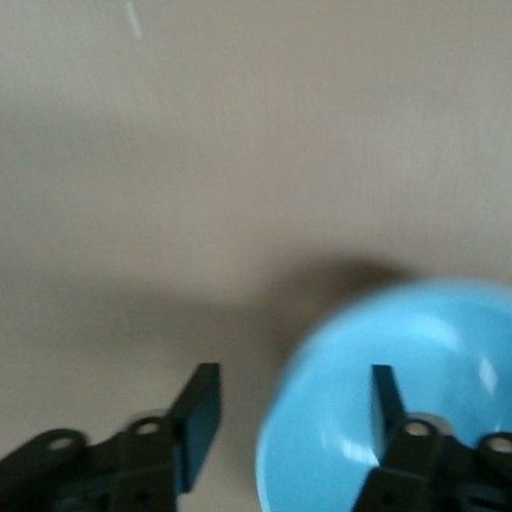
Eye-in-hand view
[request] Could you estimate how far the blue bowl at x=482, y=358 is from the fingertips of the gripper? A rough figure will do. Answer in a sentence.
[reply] From the end effector fingertips to the blue bowl at x=482, y=358 it is 9 centimeters.
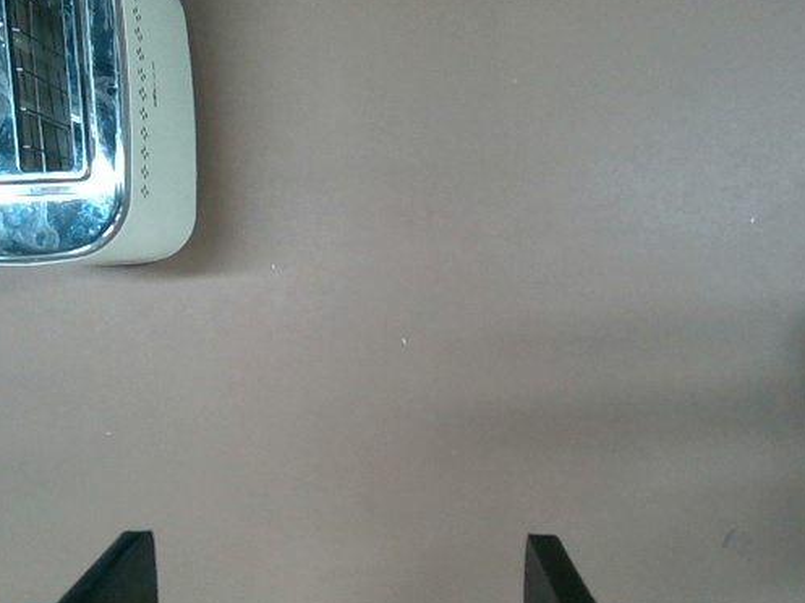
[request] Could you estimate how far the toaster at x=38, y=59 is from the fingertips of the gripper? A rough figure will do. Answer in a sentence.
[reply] From the end effector fingertips to the toaster at x=38, y=59 it is 42 centimeters.
